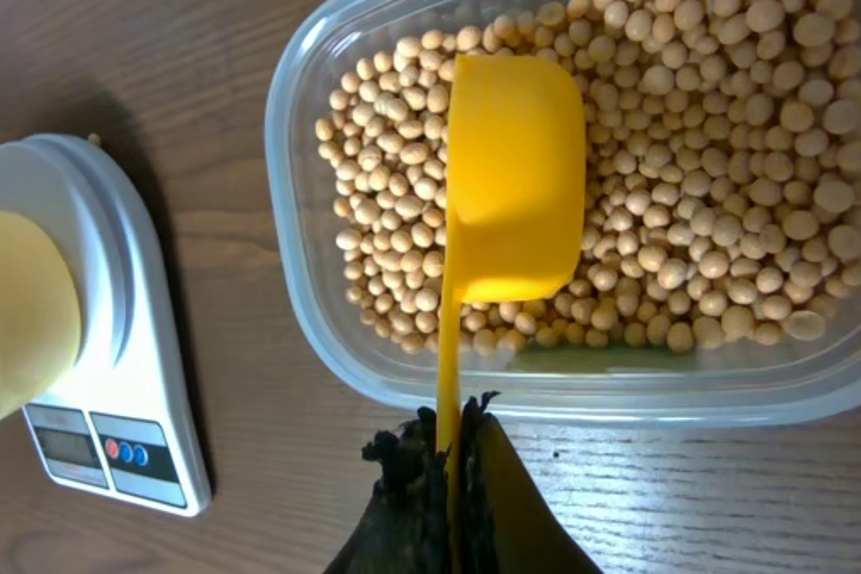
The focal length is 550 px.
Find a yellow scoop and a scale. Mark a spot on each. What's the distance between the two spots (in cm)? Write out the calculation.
Yellow scoop: at (515, 177), depth ≈ 12.4 cm
Scale: at (111, 418), depth ≈ 31.6 cm
Gap across the image ≈ 23.3 cm
Depth gap = 31.6 - 12.4 = 19.2 cm
Distance = √(gap across the image² + depth gap²) = √(23.3² + 19.2²) = 30.2 cm
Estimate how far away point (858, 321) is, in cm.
11.1
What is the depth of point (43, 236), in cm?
27.5
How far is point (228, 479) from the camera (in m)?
0.310
